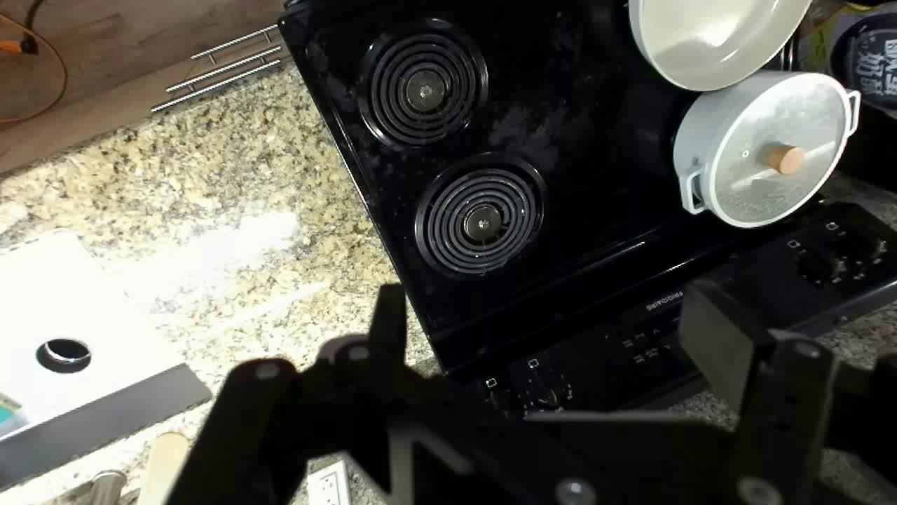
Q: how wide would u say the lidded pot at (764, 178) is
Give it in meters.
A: About 0.257 m across.
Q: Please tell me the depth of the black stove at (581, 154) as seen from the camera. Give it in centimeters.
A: It's roughly 84.2 cm from the lens.
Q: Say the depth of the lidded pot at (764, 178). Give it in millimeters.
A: That's 834 mm.
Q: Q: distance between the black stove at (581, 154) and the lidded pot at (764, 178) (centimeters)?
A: That's roughly 29.6 cm.
